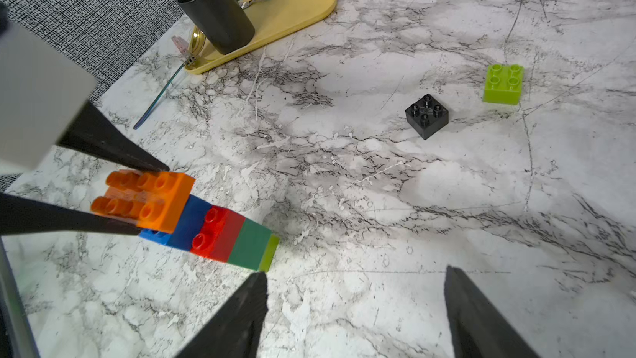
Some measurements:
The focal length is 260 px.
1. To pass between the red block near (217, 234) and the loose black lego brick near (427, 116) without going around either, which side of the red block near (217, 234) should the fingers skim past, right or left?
right
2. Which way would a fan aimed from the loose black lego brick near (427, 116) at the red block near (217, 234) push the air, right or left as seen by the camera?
left
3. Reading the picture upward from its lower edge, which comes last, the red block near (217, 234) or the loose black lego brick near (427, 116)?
the loose black lego brick
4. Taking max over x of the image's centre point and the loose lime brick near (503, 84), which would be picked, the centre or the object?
the object
